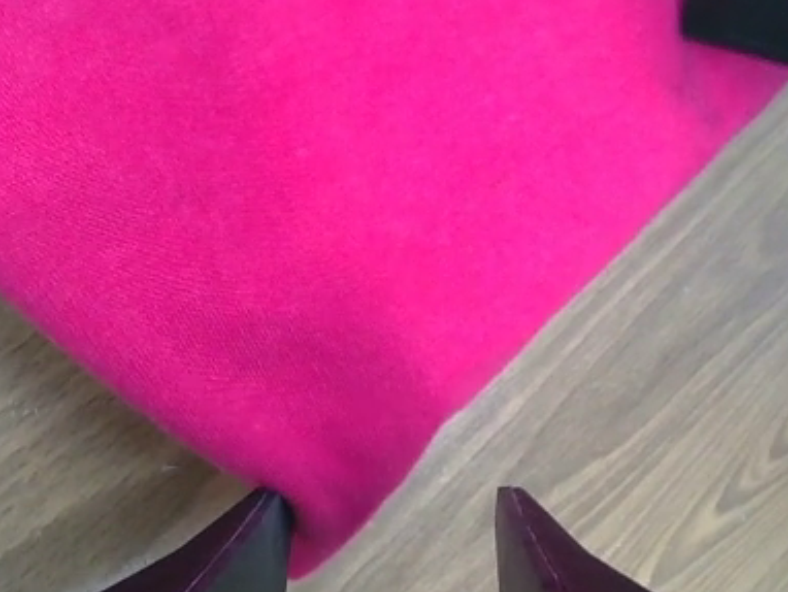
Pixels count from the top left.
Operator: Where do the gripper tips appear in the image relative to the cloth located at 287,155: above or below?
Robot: below
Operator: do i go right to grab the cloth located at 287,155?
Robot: no
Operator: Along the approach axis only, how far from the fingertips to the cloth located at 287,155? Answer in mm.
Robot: roughly 37 mm
